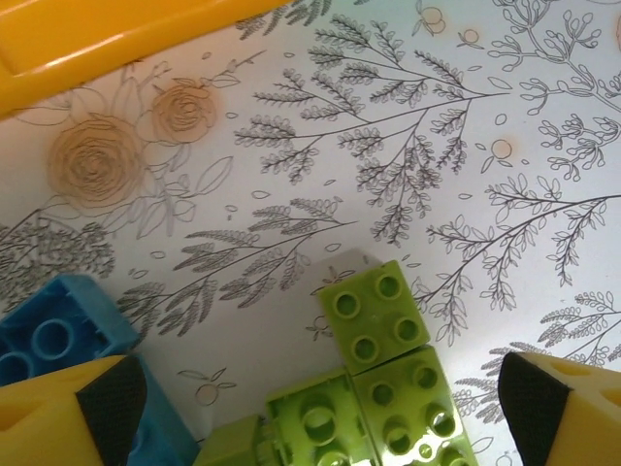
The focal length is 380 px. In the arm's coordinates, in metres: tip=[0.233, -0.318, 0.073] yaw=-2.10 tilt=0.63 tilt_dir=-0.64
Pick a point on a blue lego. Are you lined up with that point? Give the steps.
Blue lego: at (68, 325)
Where the gripper would land if lowered straight down: (309, 345)
Error right in the picture: about -0.081 m
Error up in the picture: about 0.010 m
Picture right, in the arm's axes = (cos(yaw), sin(yaw)) = (cos(-2.10), sin(-2.10)) = (-0.505, -0.863)
Picture up, in the arm's axes = (-sin(yaw), cos(yaw)) = (0.863, -0.505)
Move = error right * picture right + error up * picture up = -0.081 * (-0.505, -0.863) + 0.010 * (0.863, -0.505) = (0.050, 0.065) m
New position = tip + move = (0.233, -0.318) + (0.050, 0.065) = (0.283, -0.253) m
Length of the move = sqrt(0.050^2 + 0.065^2) = 0.082 m
Lined up (within 0.02 m)? 0.082 >= 0.02, so no
